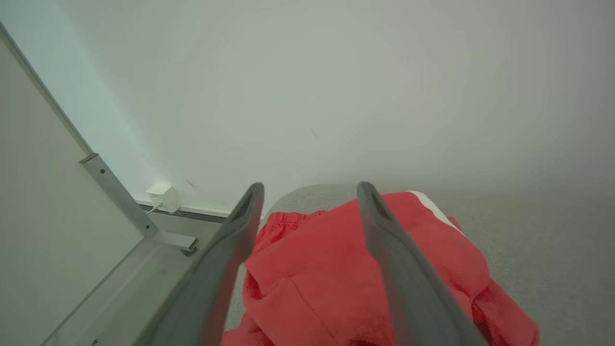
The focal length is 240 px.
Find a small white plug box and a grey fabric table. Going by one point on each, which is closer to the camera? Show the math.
Small white plug box: pixel (165, 196), depth ≈ 80.5 cm
Grey fabric table: pixel (552, 249), depth ≈ 23.8 cm
Comparison: 23.8 < 80.5
Closer: grey fabric table
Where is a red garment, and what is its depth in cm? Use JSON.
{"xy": [313, 278], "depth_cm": 17.3}
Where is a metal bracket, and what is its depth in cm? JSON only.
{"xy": [120, 192], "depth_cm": 67.8}
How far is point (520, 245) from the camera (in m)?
0.250
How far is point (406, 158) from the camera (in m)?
0.480
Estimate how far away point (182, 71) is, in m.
0.520
